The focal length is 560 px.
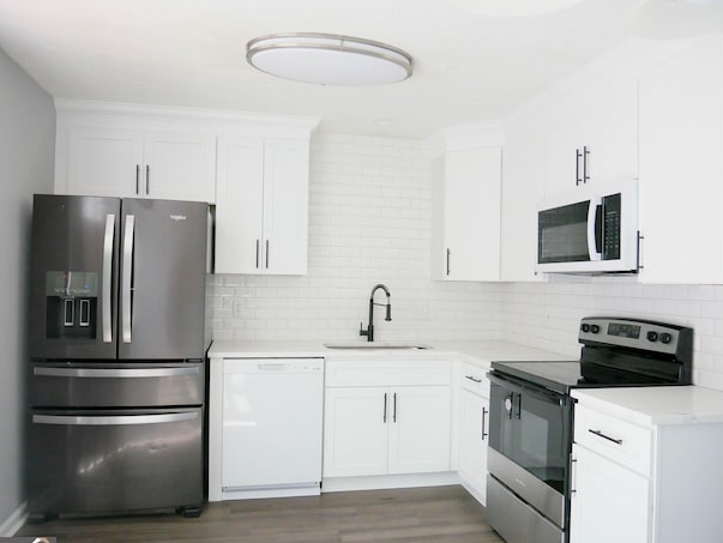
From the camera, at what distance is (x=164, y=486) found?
3204 mm

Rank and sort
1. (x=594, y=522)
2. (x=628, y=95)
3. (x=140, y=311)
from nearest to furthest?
(x=594, y=522), (x=628, y=95), (x=140, y=311)

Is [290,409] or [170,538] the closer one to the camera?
[170,538]

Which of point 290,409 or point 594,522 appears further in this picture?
point 290,409

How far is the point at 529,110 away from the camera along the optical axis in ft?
11.5

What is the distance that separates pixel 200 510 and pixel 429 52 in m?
2.85

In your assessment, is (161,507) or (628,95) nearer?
(628,95)

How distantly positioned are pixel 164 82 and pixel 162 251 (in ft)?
3.16

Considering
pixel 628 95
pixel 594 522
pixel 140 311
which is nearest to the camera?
pixel 594 522

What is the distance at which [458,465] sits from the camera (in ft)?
12.3

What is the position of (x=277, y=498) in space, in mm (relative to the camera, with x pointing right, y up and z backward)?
(-536, -1446, -3557)

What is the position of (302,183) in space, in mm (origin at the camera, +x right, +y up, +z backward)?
(-413, 613, -3937)

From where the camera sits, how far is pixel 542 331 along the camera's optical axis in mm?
3963

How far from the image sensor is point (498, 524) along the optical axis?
303cm

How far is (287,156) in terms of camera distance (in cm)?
391

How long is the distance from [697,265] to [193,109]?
3010 millimetres

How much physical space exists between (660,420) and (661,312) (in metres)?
1.04

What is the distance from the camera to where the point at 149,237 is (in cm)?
323

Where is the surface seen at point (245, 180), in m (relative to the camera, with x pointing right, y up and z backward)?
(-0.80, 0.62, -3.83)

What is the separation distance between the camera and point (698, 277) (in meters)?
2.21

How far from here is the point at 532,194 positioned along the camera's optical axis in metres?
3.51

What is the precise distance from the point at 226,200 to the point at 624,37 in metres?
2.52

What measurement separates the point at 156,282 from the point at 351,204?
169 centimetres
